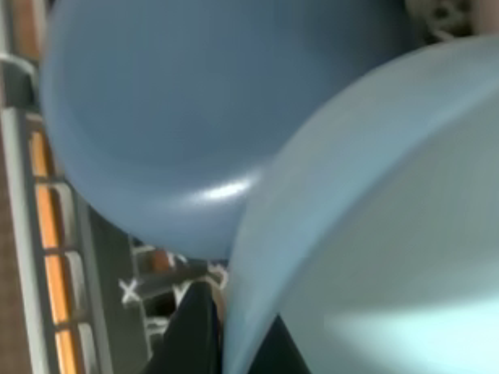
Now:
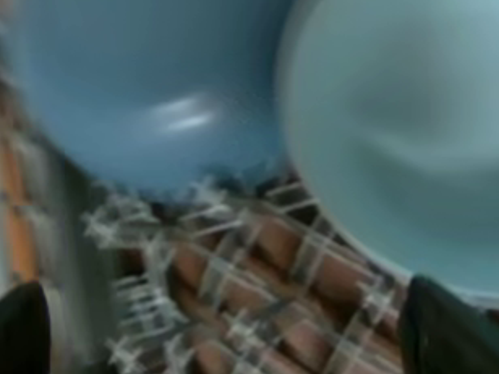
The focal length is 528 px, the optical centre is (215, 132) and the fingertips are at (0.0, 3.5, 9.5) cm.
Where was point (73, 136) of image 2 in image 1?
[101, 202]
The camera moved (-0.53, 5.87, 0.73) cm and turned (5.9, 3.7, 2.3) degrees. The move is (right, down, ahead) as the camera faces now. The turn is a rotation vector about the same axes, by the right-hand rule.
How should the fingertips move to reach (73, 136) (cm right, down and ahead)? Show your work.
Same point in image 1: (101, 202)
Lens distortion: small
Without the rotation = (101, 202) rotated by (-5.9, -3.7, -2.3) degrees = (66, 265)
Disparity in y = 265 - 136 = 129 px
Pixels from centre = 265 - 132 = 133 px
Depth = (focal length · move down - pixels from centre · move ahead) / disparity = (528 · 5.87 - 133 · 0.73) / 129 = (3099.36 - 97.09) / 129 = 3002.27 / 129 = 23.3 cm
Right of the camera = (x - centre x) · depth / focal length = (73 - 215) · 23.3 / 528 = -6.3 cm
Down from the camera = (y - centre y) · depth / focal length = (136 - 132) · 23.3 / 528 = 0.2 cm
Offset = (right, down, depth) - fingertips = (-6.3, 0.2, 23.3) - (0.0, 3.5, 9.5) = (-6.3, -3.3, 13.8) cm
Would the fingertips close on that exact spot? no
